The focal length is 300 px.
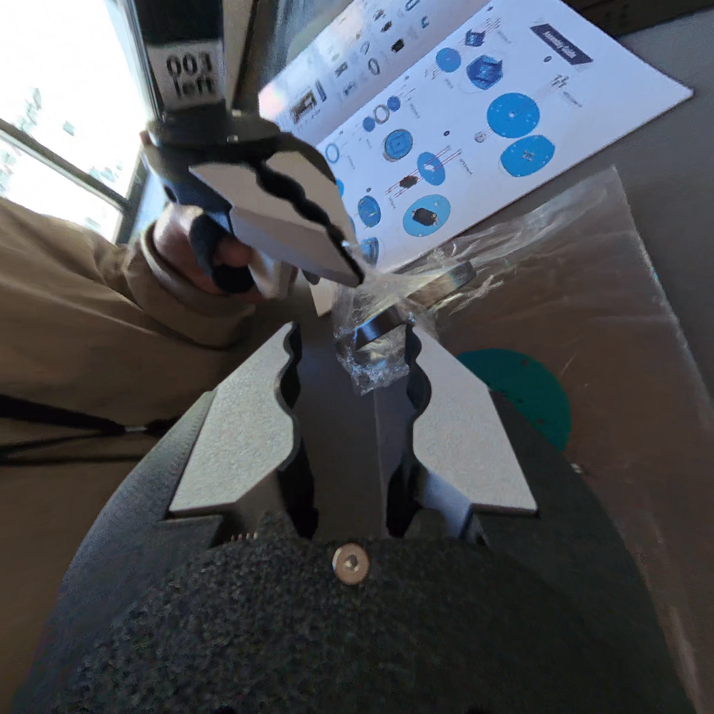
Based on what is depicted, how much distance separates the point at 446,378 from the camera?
9.8 cm

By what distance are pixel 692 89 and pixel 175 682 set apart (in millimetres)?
341

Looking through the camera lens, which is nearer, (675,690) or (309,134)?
(675,690)

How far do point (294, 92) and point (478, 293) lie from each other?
0.370m

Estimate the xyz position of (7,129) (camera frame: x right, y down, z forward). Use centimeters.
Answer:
(-146.6, -95.3, 125.7)

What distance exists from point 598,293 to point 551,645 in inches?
7.67

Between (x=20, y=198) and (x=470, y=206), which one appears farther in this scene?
(x=20, y=198)

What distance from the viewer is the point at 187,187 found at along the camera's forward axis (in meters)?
0.138

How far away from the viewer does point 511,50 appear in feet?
0.829

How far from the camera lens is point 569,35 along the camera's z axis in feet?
0.761

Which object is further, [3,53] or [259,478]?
[3,53]

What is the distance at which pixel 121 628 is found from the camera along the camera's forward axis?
43 mm

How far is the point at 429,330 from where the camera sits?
0.154 meters

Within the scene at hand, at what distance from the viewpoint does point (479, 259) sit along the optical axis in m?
0.217

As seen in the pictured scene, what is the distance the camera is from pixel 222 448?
2.93 inches

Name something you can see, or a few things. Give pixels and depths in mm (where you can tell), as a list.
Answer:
- printed parts sheet (502,116): 242 mm
- dark ring (380,328)
- film (560,270)
- teal disc (533,394): 175 mm

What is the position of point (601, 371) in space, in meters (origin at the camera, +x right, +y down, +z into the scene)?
(0.136, 0.008, 0.166)

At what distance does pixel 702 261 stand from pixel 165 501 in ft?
0.842
